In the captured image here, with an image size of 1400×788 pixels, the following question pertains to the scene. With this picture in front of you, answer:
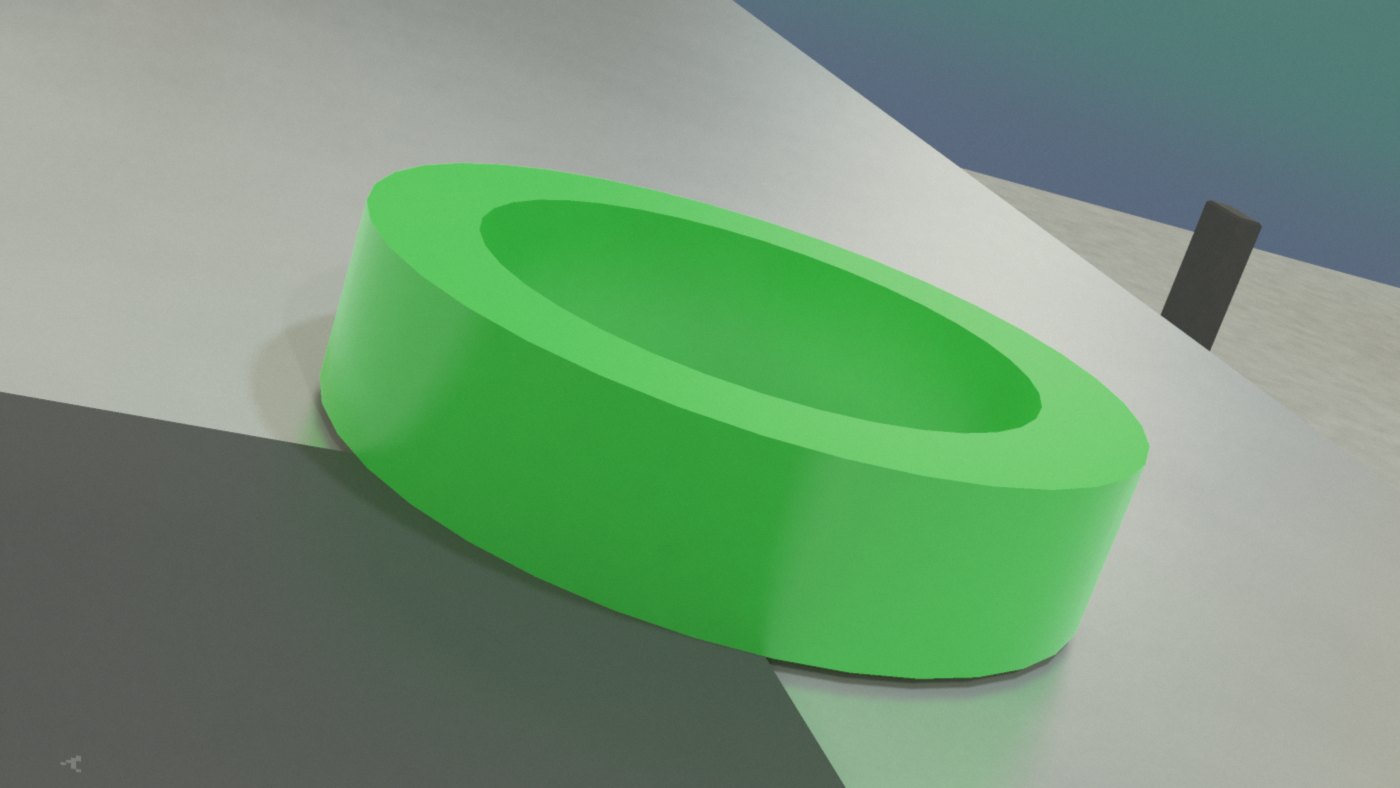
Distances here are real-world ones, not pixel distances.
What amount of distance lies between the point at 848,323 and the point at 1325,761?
9.3 cm

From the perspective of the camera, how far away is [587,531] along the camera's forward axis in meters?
0.20

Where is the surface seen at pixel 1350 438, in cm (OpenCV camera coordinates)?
(114.2, 7.8, 329.8)

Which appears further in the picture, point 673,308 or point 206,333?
point 673,308

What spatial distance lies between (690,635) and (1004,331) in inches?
3.64

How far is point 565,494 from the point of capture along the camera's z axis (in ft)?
0.66

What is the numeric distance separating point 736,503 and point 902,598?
2.2 cm

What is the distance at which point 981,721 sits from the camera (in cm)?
20.8

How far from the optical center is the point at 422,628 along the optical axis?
18.4 centimetres

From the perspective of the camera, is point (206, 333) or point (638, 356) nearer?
point (638, 356)

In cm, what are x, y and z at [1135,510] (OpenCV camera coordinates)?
(7.0, 1.9, 30.1)

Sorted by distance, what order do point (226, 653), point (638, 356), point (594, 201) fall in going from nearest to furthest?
point (226, 653) < point (638, 356) < point (594, 201)

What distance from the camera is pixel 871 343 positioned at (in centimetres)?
27.9

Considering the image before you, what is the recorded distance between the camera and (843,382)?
282 mm

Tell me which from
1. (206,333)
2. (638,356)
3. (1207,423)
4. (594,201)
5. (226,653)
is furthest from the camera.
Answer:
(1207,423)

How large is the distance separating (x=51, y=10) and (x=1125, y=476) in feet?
0.89

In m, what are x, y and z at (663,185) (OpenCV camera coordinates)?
(-0.008, -0.047, 0.422)

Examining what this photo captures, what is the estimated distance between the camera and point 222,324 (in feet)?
0.82

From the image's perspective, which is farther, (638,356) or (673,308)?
(673,308)

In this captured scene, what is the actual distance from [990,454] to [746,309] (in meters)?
0.08

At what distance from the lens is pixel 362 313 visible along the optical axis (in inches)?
8.72

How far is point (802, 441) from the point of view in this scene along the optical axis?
7.72 inches

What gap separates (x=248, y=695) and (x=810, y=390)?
137 mm
